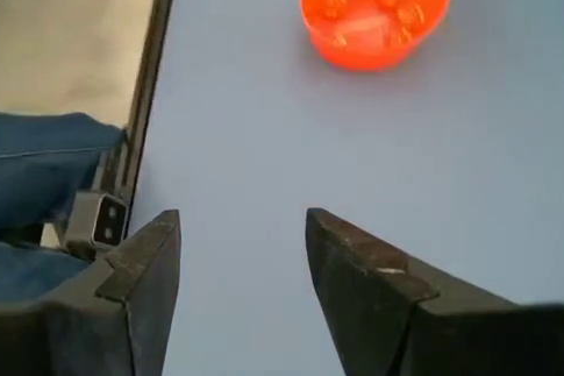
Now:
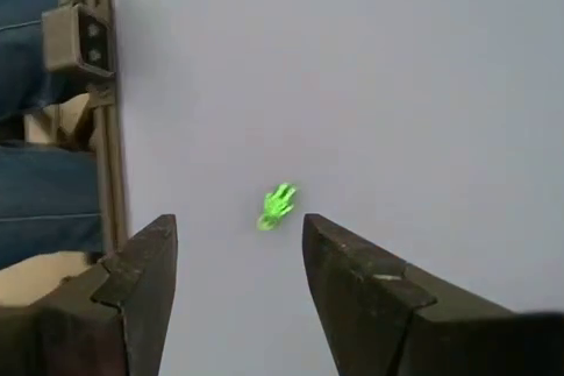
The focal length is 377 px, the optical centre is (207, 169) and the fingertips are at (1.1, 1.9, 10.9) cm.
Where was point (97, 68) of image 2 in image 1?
[106, 244]
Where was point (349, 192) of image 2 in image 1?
out of view
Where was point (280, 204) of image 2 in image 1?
out of view
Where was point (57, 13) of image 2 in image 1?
[87, 197]
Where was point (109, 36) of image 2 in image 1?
[126, 214]
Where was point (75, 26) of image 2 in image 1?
[97, 211]
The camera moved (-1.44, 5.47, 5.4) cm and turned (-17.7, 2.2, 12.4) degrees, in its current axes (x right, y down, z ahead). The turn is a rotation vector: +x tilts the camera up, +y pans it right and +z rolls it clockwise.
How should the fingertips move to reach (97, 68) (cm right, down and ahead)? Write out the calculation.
Match in image 1: (106, 244)
Lens distortion: small
Without the rotation = (106, 244) rotated by (17.7, -2.2, -12.4) degrees = (99, 149)
Shift in y = 149 − 68 = 81 px
Pixels from centre = 149 − 169 = -20 px
Depth = (focal length × move down − pixels from centre × move ahead) / shift = (377 × 5.47 − (-20) × 5.4) / 81 = (2062.19 − (-108)) / 81 = 2170.19 / 81 = 26.8 cm
Right of the camera = (x − centre x) × depth / focal length = (97 − 207) × 26.8 / 377 = -7.8 cm
Down from the camera = (y − centre y) × depth / focal length = (68 − 169) × 26.8 / 377 = -7.2 cm
From the fingertips = (right, down, depth) − fingertips = (-7.8, -7.2, 26.8) − (1.1, 1.9, 10.9) = (-8.9, -9.1, 15.9) cm
Is that point where the fingertips would close? no
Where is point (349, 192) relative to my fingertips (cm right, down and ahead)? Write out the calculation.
Match in image 1: out of view, so can't triangulate
Depth by eye ≈ 25.8 cm
Right of the camera = (x − centre x) × depth / focal length = (349 − 207) × 25.8 / 377 = 9.7 cm
Down from the camera = (y − centre y) × depth / focal length = (192 − 169) × 25.8 / 377 = 1.6 cm
From the fingertips = (right, down, depth) − fingertips = (9.7, 1.6, 25.8) − (1.1, 1.9, 10.9) = (8.6, -0.3, 14.9) cm
Is that point where the fingertips would close? no
